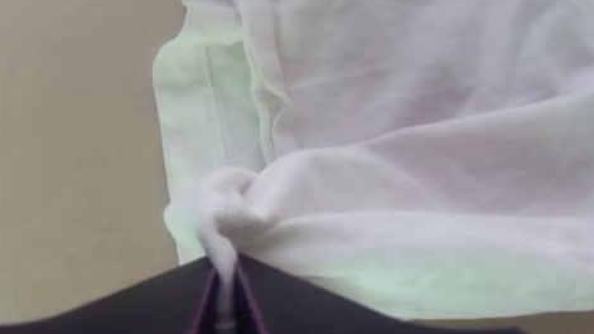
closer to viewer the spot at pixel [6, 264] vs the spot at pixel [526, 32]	spot at pixel [6, 264]
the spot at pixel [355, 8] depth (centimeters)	21
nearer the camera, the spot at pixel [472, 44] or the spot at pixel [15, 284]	spot at pixel [15, 284]
